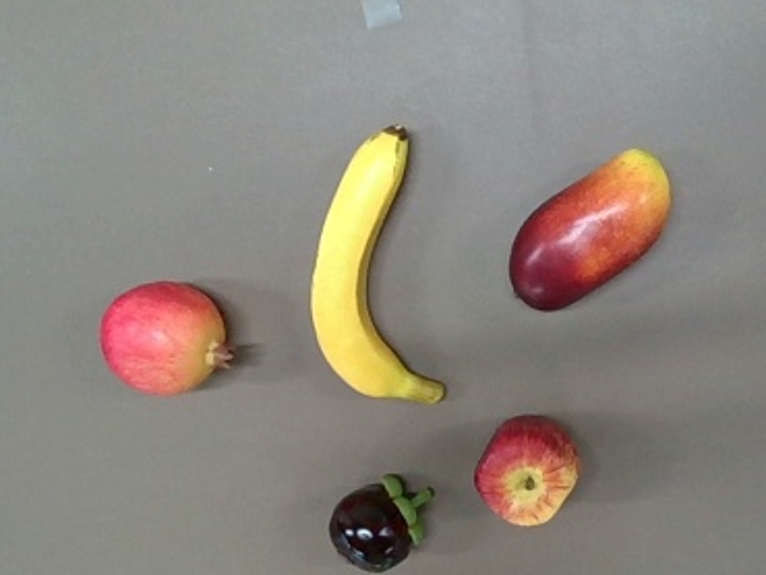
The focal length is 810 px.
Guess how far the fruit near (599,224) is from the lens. 494 millimeters
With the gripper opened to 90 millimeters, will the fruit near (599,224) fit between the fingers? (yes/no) yes
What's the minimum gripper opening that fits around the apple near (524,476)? 65 millimeters
